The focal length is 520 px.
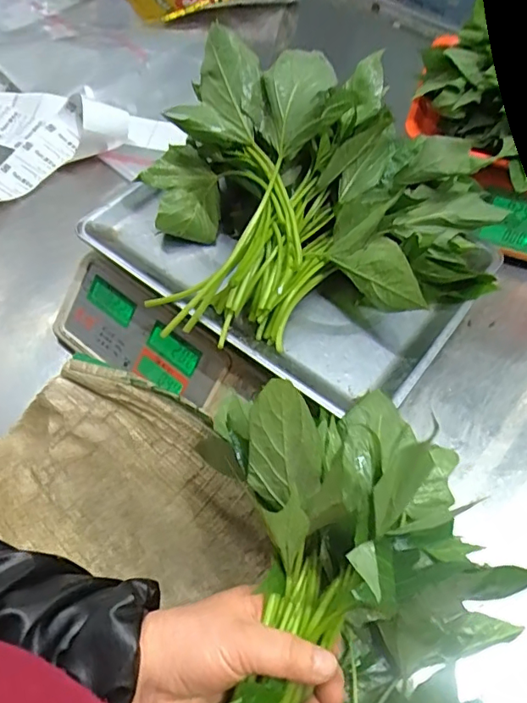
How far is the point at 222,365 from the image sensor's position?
0.459 metres

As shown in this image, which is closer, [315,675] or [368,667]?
[315,675]

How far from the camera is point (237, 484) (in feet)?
1.515

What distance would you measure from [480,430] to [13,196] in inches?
23.65

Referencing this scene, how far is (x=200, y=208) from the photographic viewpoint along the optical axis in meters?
0.491

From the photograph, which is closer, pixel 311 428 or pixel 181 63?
pixel 311 428

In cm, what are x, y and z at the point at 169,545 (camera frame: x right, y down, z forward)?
(-8.0, 16.6, 44.9)

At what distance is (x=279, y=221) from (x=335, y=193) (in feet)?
0.225

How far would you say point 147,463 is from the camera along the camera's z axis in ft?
1.589

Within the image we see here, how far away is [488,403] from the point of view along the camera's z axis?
1.745ft

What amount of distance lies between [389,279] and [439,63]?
30.5 cm

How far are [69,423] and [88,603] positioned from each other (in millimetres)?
219

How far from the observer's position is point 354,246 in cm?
43.1

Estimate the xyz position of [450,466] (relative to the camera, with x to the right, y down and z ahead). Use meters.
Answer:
(0.130, 0.080, 0.365)

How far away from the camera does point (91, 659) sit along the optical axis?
0.276 m

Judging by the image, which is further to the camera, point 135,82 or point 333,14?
point 333,14

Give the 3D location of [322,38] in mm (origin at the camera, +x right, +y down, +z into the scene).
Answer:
(117, -621, 1040)

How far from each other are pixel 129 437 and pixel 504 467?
0.356 m

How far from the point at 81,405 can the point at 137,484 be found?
91 mm

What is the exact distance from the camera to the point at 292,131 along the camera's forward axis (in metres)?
0.415

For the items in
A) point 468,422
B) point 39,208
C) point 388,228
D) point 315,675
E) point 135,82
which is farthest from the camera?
point 135,82

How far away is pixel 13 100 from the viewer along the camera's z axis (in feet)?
2.338

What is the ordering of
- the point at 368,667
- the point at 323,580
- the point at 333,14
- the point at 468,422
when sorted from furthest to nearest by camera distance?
the point at 333,14 > the point at 468,422 > the point at 368,667 > the point at 323,580
